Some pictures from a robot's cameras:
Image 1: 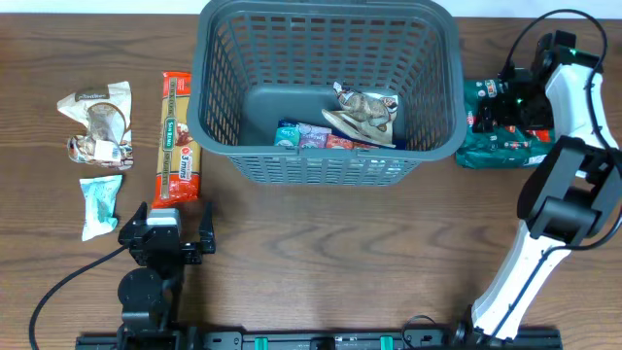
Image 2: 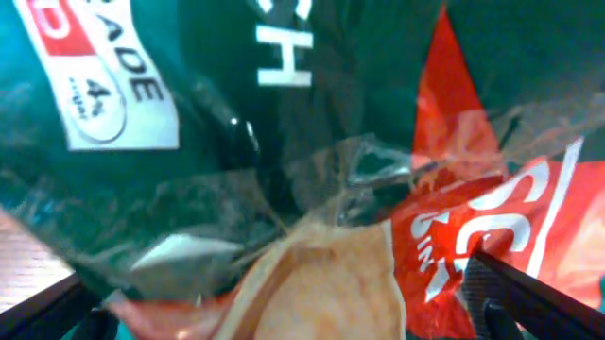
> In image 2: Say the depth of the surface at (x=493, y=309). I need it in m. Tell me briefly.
Its depth is about 0.086m.
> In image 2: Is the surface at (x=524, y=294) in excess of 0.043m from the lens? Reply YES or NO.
YES.
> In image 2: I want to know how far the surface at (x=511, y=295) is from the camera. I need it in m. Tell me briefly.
It's about 0.075m away.
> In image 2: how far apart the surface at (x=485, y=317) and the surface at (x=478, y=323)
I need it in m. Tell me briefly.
Straight line: 0.004m.
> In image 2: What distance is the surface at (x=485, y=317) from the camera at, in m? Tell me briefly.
Roughly 0.086m.
